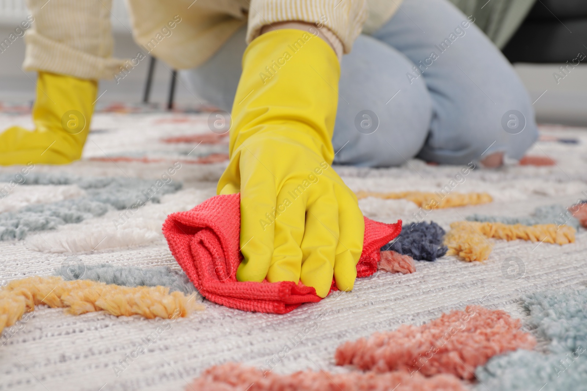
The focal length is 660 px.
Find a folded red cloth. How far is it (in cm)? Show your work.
Position in the image: (223, 257)
Opposite edges: (170, 248), (374, 270)
Apparent size = sqrt((374 - 170)**2 + (270 - 248)**2) = 205 px
Actual size ~ 16.5 cm
Depth = focal length * actual size / apparent size = 660 * 16.5 / 205 = 53.1 cm
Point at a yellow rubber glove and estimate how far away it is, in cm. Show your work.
Position in the image: (290, 165)
Opposite edges: (279, 32), (302, 282)
Apparent size = sqrt((302 - 279)**2 + (282 - 32)**2) = 251 px
Actual size ~ 22.6 cm
Depth = focal length * actual size / apparent size = 660 * 22.6 / 251 = 59.4 cm
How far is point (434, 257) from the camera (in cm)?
63.2
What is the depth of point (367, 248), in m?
0.582
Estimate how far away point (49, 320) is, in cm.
49.6
